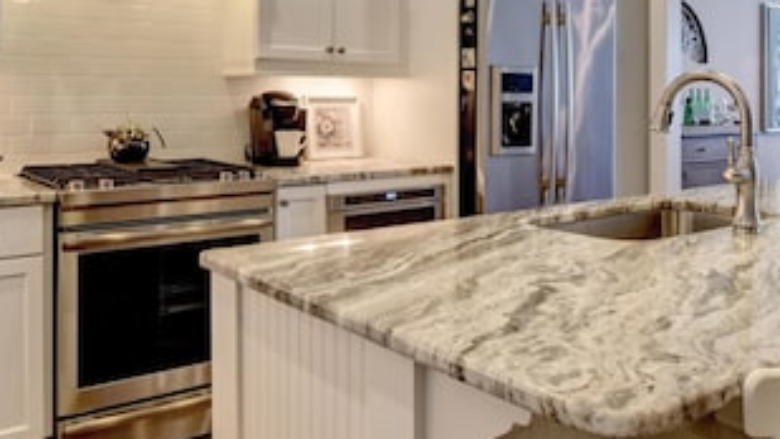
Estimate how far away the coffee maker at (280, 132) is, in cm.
340.4
